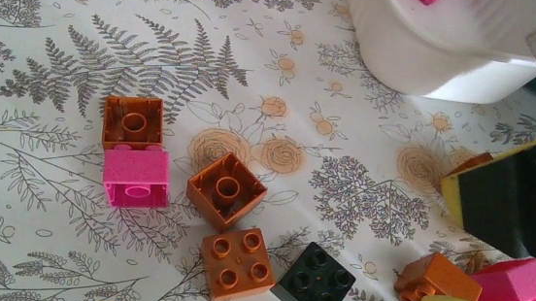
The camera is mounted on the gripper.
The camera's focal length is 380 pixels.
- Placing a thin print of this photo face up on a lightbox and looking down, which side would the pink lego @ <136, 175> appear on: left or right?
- Left
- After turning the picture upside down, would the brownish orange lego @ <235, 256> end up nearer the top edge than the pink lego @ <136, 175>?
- Yes
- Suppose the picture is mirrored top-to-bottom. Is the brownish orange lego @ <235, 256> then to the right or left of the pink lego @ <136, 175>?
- Right
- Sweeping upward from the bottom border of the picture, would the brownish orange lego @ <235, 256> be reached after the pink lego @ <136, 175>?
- No
